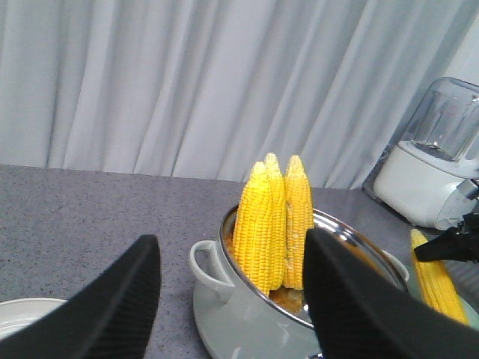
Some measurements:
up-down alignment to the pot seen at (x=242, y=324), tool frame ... down 21.6 cm
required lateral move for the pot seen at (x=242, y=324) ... right
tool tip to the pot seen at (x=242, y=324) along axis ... 18.7 cm
